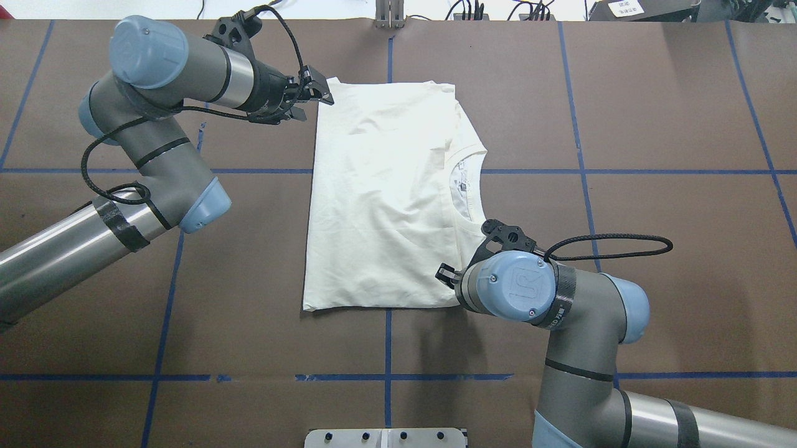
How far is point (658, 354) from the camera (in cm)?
77.6
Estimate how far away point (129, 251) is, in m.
0.549
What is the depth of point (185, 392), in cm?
74.1
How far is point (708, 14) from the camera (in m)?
1.141
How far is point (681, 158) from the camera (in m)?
0.916
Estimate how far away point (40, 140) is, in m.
0.907
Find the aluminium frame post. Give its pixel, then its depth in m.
(389, 14), 0.990 m
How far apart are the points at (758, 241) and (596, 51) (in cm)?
52.7
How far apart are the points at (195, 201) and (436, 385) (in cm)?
48.8
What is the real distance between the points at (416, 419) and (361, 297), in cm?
22.8
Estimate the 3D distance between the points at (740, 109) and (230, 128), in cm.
111.8
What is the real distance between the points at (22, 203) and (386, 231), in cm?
72.3
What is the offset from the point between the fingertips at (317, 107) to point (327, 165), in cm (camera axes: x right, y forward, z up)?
-0.1, 11.9, -8.6
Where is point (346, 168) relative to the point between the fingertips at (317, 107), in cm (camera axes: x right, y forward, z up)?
3.7, 11.3, -9.2
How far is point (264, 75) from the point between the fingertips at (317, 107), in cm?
16.1
